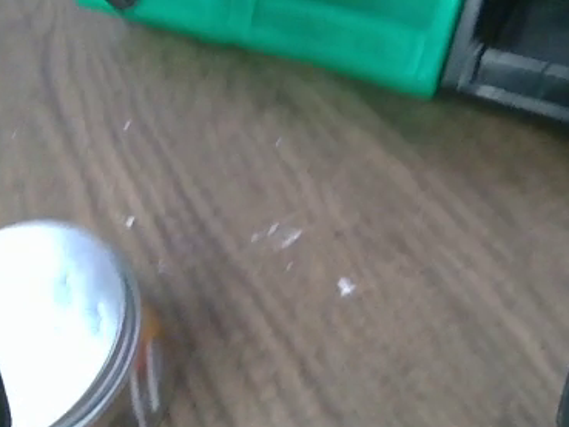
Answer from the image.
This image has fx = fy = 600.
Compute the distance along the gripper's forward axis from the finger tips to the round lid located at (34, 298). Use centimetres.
It's 10 cm.
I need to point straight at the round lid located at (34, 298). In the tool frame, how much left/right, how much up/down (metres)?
It's 0.09 m left and 0.06 m down in the gripper's frame.
